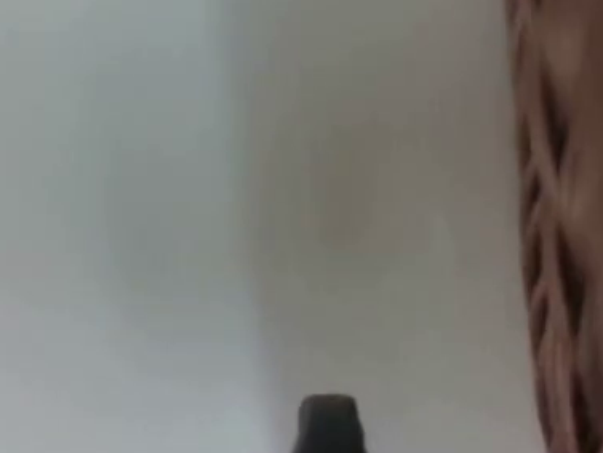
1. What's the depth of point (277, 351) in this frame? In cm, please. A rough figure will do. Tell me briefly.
Somewhere near 17 centimeters.
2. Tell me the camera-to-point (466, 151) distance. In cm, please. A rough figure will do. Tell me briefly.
Roughly 17 centimeters.
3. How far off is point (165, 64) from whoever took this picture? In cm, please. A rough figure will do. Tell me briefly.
Point (165, 64) sits about 16 centimeters away.
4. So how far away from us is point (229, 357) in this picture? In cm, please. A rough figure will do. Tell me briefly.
Somewhere near 17 centimeters.
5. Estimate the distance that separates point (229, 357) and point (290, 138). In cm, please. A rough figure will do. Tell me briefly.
I get 4 centimeters.
